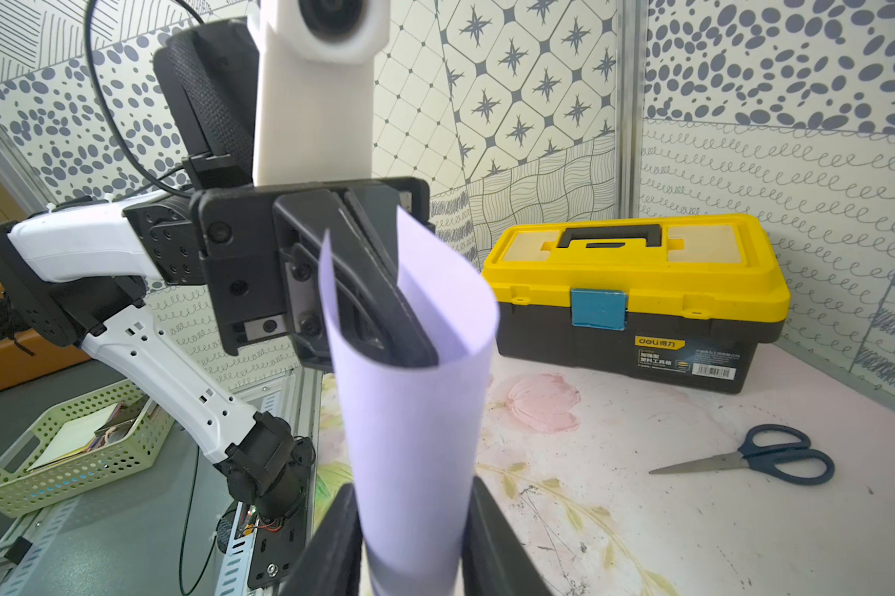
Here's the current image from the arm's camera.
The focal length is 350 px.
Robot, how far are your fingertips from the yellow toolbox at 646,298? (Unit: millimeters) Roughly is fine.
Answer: 449 mm
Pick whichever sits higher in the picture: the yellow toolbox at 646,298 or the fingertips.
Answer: the yellow toolbox at 646,298
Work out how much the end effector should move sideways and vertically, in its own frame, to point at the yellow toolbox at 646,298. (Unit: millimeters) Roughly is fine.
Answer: right 294 mm; down 101 mm
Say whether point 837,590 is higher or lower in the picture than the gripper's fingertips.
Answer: lower
